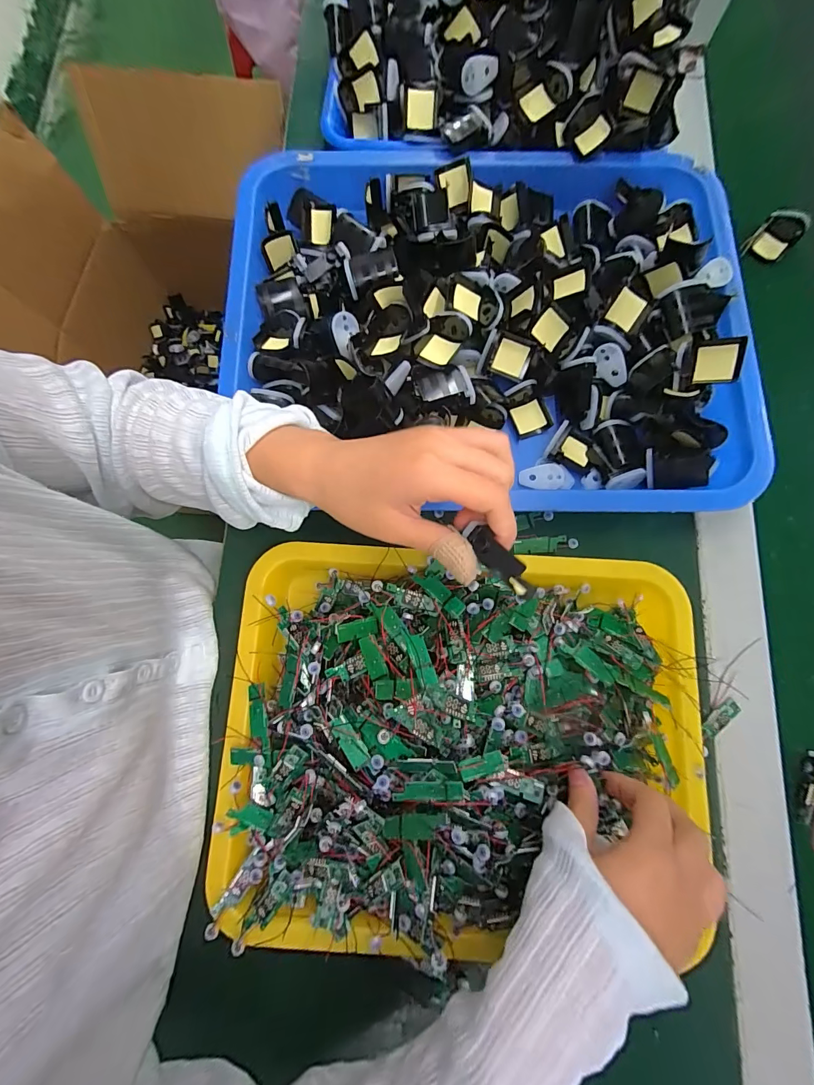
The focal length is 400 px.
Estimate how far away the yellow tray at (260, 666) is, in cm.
28.0
